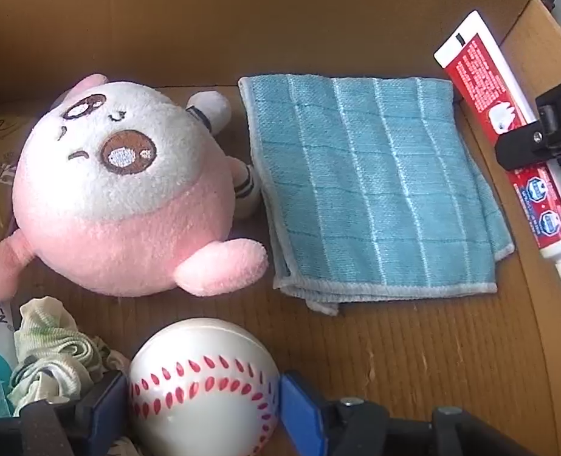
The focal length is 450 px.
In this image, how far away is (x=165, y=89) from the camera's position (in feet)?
0.836

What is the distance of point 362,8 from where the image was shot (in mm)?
235

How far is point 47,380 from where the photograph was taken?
11.6 cm

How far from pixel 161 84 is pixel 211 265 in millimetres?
143

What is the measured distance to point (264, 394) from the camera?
131 millimetres

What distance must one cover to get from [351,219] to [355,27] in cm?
11.4

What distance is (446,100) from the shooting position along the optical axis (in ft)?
0.927

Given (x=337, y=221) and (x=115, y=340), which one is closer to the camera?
(x=115, y=340)

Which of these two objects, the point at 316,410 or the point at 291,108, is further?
the point at 291,108

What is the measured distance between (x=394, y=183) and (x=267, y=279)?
0.313 feet

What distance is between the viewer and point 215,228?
0.550 feet

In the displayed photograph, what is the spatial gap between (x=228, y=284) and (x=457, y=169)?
17.6 cm

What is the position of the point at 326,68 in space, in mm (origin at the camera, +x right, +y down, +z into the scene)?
(31, -99, 271)

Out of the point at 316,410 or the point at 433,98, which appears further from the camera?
the point at 433,98

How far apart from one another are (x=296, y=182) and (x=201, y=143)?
75 mm

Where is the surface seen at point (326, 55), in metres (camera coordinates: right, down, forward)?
(0.031, -0.105, 0.261)

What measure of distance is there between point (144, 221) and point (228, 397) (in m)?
0.066

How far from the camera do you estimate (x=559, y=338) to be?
233mm

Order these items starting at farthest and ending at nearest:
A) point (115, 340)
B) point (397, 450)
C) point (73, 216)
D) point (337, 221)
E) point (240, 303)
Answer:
point (337, 221), point (240, 303), point (115, 340), point (73, 216), point (397, 450)

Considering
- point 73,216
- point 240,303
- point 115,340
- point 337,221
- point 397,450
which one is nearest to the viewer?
point 397,450

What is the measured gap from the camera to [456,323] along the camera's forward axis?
0.237 m

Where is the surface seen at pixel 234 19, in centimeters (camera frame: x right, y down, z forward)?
(-2.1, -11.3, 22.6)

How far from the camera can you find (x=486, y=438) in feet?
0.255
